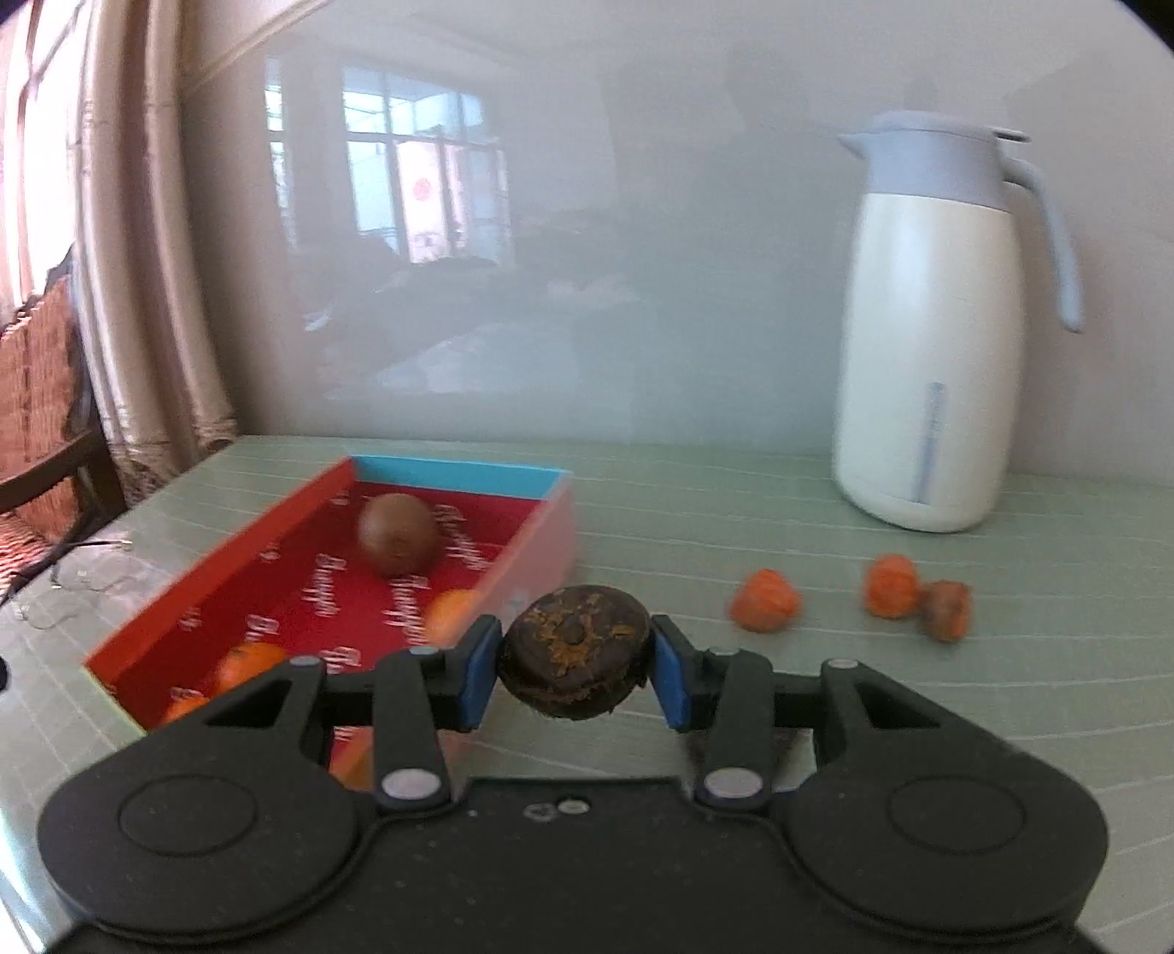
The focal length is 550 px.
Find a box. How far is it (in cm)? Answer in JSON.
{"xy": [291, 581], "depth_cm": 30.5}
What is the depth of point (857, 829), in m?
0.04
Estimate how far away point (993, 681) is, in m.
0.19
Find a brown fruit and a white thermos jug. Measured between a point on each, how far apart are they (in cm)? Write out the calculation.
Brown fruit: at (401, 541), depth ≈ 30.1 cm
White thermos jug: at (931, 359), depth ≈ 25.7 cm
Gap across the image ≈ 31.9 cm
Depth gap = 30.1 − 25.7 = 4.4 cm
Straight-line distance = √(gap across the image² + depth gap²) = √(31.9² + 4.4²) = 32.2 cm
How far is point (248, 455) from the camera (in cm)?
54.9
